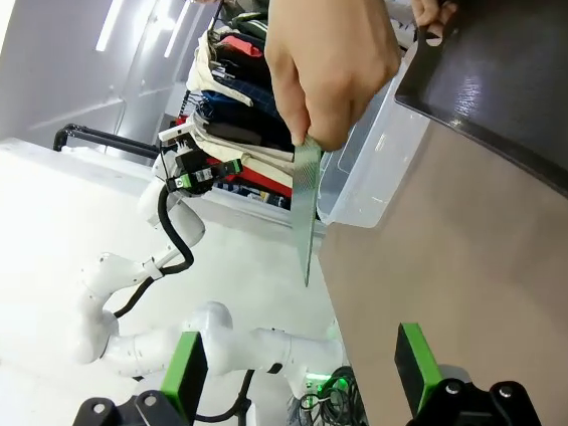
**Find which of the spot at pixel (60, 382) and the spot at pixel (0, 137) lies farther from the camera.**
The spot at pixel (60, 382).

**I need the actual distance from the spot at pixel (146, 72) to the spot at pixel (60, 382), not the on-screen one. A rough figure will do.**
~13 feet.

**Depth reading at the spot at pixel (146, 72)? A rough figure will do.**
~14 feet.

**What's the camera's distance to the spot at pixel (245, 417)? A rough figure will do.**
~4 feet.

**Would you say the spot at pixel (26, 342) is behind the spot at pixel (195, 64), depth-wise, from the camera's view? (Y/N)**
Y.

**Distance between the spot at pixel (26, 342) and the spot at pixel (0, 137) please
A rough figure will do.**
~5 feet.

